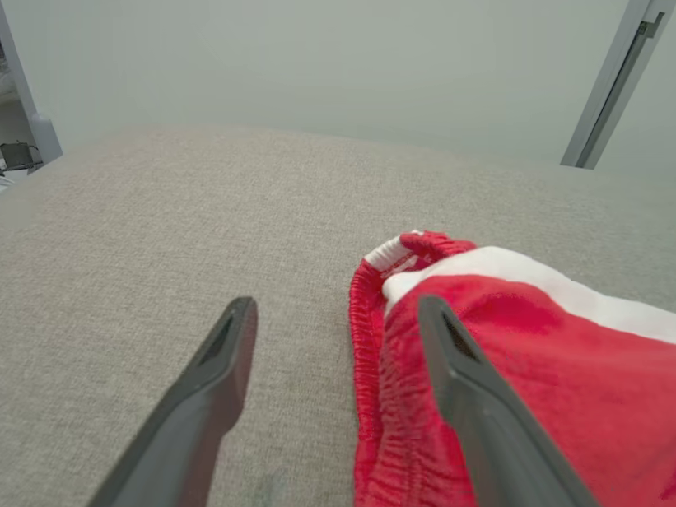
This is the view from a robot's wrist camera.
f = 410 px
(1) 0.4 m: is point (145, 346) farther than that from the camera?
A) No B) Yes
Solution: A
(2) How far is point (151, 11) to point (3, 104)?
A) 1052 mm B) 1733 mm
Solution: A
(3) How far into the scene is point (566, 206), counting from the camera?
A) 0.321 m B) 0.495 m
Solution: A
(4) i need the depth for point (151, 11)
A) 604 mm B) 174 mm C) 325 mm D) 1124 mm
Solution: A
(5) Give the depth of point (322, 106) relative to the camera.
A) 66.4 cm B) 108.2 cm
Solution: A
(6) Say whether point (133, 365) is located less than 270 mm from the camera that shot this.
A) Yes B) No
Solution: A
